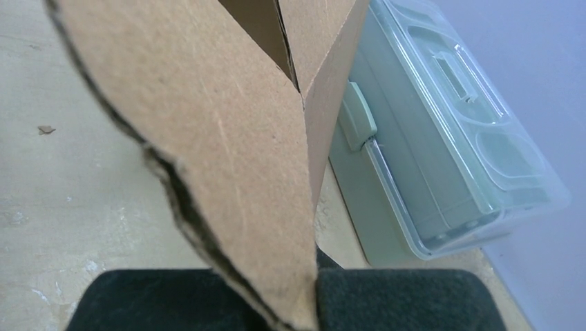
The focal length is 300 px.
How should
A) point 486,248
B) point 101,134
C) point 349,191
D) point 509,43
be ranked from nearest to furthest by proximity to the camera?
point 101,134, point 349,191, point 509,43, point 486,248

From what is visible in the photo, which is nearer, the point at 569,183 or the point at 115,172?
the point at 115,172

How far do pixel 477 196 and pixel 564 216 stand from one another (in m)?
0.32

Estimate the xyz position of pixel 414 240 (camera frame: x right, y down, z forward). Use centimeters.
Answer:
(13.9, 8.4, 35.7)

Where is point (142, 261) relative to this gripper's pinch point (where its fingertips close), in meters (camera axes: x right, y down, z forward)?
(-0.170, 0.075, 0.180)

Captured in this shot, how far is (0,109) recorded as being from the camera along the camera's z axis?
0.34m

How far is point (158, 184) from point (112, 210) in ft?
0.19

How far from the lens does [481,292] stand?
0.03 m

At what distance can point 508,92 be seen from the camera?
52.6 cm

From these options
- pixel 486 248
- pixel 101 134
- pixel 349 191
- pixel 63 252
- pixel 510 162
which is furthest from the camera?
pixel 486 248

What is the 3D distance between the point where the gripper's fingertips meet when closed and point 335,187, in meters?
0.35

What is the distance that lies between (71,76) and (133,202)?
7.99 inches

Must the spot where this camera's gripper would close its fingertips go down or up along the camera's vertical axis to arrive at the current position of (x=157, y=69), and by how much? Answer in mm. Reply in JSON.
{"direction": "up", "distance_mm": 43}

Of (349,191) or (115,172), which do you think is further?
(349,191)

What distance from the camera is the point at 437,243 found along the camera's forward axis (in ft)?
1.16

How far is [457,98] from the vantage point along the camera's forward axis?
1.238ft

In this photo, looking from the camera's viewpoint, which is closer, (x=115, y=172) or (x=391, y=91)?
(x=115, y=172)

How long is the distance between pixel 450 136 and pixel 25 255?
454 mm

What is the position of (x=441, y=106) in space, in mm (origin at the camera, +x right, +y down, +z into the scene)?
(168, -75, 353)

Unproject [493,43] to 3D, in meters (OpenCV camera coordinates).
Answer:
(0.350, -0.227, 0.532)

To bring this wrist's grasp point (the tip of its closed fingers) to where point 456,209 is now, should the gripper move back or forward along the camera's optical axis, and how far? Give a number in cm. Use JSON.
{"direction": "forward", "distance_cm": 18.5}

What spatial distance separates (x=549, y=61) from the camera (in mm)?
477

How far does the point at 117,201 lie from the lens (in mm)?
348

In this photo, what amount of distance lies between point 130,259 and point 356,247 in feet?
0.99

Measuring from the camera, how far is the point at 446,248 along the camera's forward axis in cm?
35.5

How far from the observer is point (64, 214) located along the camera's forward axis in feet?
1.05

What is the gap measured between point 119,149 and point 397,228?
1.197ft
